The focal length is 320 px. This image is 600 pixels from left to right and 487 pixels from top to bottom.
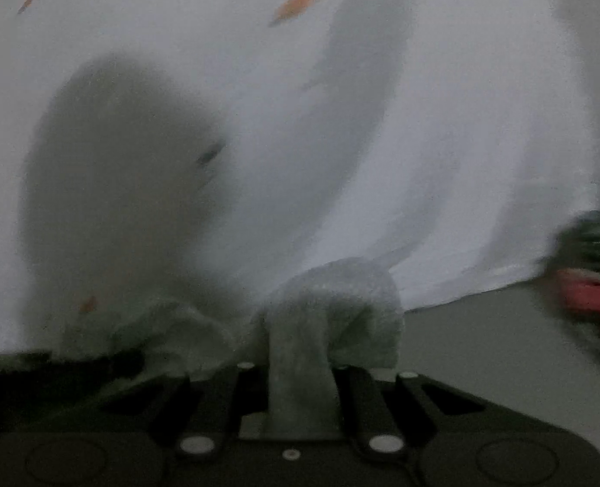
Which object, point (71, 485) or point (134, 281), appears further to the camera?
point (134, 281)

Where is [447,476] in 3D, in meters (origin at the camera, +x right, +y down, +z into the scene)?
(0.026, 0.039, 0.040)

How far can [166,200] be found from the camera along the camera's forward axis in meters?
0.326

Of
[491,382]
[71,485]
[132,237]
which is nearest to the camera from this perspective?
[71,485]

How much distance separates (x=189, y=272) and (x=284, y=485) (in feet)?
1.168

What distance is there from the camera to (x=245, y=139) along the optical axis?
29.3cm

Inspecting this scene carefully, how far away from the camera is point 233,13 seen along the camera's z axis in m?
0.211

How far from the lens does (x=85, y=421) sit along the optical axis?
53 millimetres

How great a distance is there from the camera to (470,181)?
0.328 metres

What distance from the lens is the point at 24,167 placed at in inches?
10.14

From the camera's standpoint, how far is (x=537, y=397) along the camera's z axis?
0.700 ft

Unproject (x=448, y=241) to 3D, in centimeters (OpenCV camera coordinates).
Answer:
(17.8, -0.5, 35.9)

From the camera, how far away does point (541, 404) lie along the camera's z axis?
204 millimetres

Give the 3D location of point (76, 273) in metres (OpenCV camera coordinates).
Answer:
(-0.311, 0.035, 0.369)

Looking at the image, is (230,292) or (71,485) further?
(230,292)

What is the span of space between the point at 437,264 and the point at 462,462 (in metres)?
0.357

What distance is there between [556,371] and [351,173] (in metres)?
0.299

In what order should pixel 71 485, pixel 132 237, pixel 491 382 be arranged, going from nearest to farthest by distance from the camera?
1. pixel 71 485
2. pixel 491 382
3. pixel 132 237

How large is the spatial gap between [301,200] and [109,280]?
0.275m

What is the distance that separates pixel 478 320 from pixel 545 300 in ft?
0.352

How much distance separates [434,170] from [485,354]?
20.9cm

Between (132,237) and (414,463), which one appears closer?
(414,463)

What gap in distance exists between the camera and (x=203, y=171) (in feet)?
1.019
